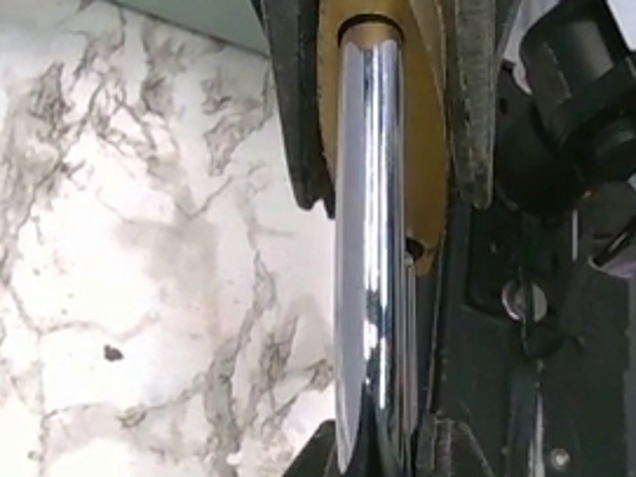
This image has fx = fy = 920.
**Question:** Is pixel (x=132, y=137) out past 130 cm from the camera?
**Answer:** No

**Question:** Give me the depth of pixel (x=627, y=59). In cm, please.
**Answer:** About 45.5 cm

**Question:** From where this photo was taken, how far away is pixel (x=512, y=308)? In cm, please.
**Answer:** About 53.9 cm

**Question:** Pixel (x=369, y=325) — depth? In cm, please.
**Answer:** About 10.5 cm

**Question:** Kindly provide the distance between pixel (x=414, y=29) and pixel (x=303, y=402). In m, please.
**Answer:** About 0.370 m

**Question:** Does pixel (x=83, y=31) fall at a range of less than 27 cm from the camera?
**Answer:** No

